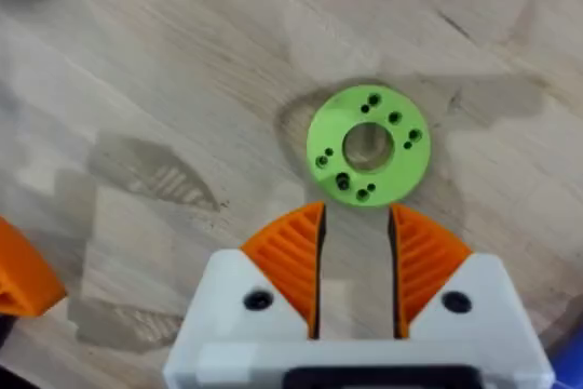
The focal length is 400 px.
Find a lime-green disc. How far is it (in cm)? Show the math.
Pixel: (368, 106)
Opposite edges: (307, 145), (430, 145)
Size in the image = 430 - 307 = 123 px
Physical size ≈ 8.7 cm
Distance from the camera = focal length · physical size / size in the image = 400 · 8.7 / 123 = 28.3 cm
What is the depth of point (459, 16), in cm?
27.6
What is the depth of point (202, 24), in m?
0.281
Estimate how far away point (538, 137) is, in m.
0.292
